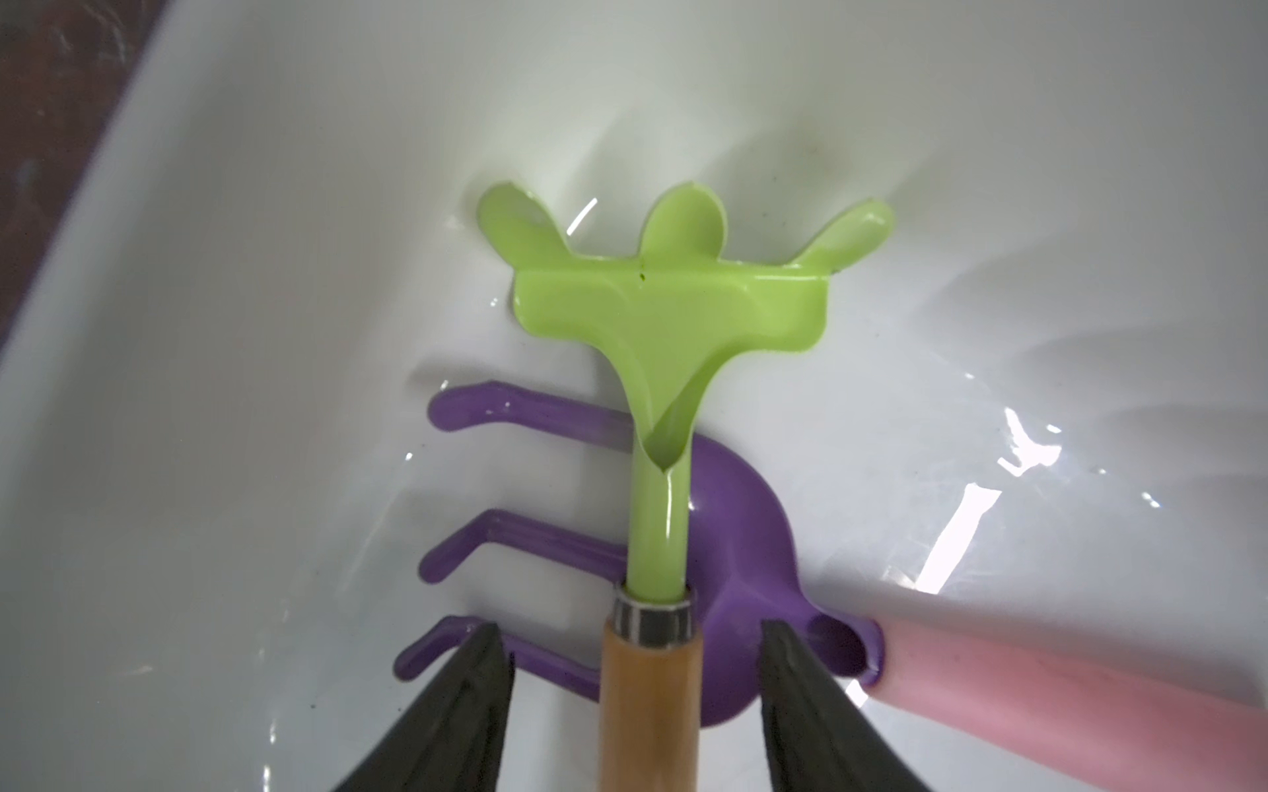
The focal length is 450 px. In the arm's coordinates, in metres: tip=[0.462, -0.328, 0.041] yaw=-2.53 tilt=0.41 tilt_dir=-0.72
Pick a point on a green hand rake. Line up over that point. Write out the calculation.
Green hand rake: at (658, 315)
Going straight down, the gripper lands at: (632, 644)
Gap right in the picture ~ 0.006 m
Gap up in the picture ~ 0.066 m
Picture right, in the arm's axes = (cos(yaw), sin(yaw)) = (cos(-2.53), sin(-2.53)) = (-0.819, -0.574)
Picture up, in the arm's axes = (-sin(yaw), cos(yaw)) = (0.574, -0.819)
Move = gap right * picture right + gap up * picture up = 0.006 * (-0.819, -0.574) + 0.066 * (0.574, -0.819) = (0.033, -0.057) m
Target = tip + move = (0.462, -0.328) + (0.033, -0.057) = (0.495, -0.385) m
Length of the move = sqrt(0.033**2 + (-0.057)**2) = 0.066 m
Lined up to begin with (within 0.02 m)? 0.066 >= 0.02, so no
